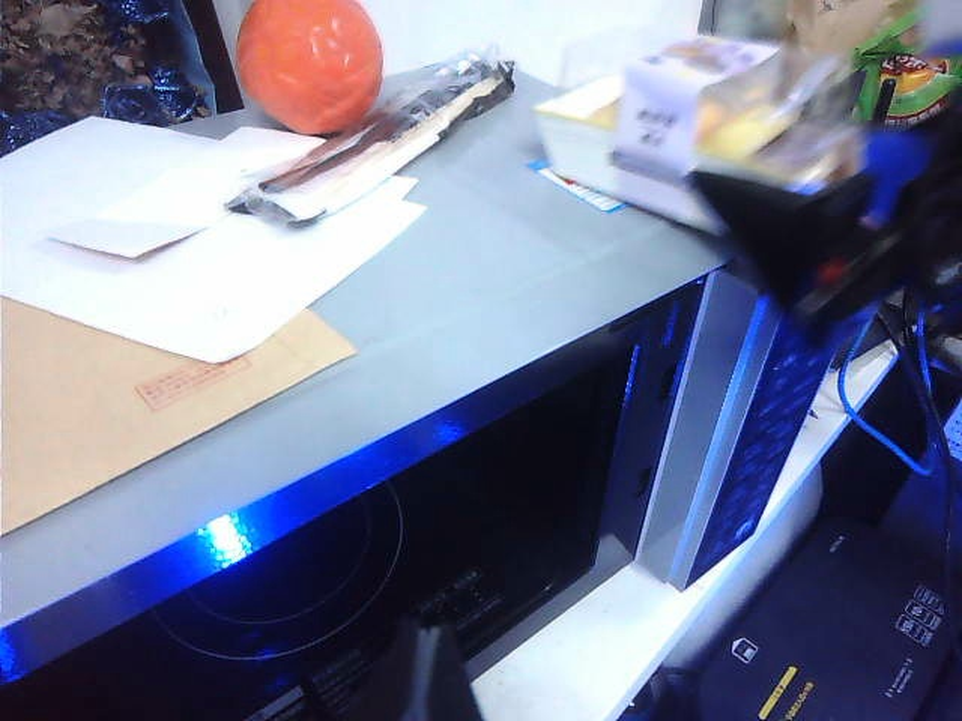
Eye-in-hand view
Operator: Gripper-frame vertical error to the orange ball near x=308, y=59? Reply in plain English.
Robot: The up/down move of the end effector in its own frame that lines it up with the orange ball near x=308, y=59 is 4.6 cm up.
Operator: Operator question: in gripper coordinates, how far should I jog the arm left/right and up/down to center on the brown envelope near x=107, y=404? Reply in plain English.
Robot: The sideways and vertical offset from the gripper's axis to the brown envelope near x=107, y=404 is 11.6 cm left and 3.9 cm down.
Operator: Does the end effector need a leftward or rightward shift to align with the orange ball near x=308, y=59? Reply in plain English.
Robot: The orange ball near x=308, y=59 lies to the gripper's left.
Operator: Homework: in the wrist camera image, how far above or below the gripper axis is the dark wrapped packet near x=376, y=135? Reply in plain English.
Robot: According to the wrist camera, the dark wrapped packet near x=376, y=135 sits relative to the claw's center line at 0.9 cm up.
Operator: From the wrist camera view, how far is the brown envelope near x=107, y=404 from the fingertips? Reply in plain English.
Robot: Distance from the claw tips to the brown envelope near x=107, y=404 is estimated at 17.1 cm.
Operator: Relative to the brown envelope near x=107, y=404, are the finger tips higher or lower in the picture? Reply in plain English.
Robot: The finger tips are lower in the picture.
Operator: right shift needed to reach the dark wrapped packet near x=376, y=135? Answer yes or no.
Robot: no
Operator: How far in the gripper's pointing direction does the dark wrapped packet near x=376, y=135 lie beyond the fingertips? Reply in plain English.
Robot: Moving straight along its axis, the tool tip reaches the level of the dark wrapped packet near x=376, y=135 after 31.0 cm.
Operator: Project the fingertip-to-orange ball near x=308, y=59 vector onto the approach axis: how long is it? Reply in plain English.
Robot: In the gripper's forward direction, the gap from the tips to the orange ball near x=308, y=59 measures 30.0 cm.
